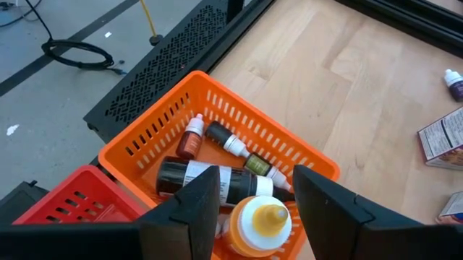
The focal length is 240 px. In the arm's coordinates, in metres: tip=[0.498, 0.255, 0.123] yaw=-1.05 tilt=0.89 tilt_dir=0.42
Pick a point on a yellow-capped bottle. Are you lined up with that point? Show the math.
Yellow-capped bottle: pixel (262, 221)
Spot straight below the gripper: (244, 193)
Error right in the image ~ 0.005 m
Error up in the image ~ -0.019 m
Image right, in the arm's axes = (cos(yaw), sin(yaw)) = (cos(-1.05), sin(-1.05)) = (0.498, -0.867)
Image up, in the arm's axes = (-sin(yaw), cos(yaw)) = (0.867, 0.498)
Move = error right * image right + error up * image up = 0.005 * (0.498, -0.867) + (-0.019) * (0.867, 0.498) = (-0.014, -0.014) m
New position = tip + move = (0.498, 0.255) + (-0.014, -0.014) = (0.484, 0.241) m
Length of the move = sqrt((-0.014)**2 + (-0.014)**2) = 0.01980 m
Lined up (within 0.02 m)? 0.01980 < 0.02, so yes
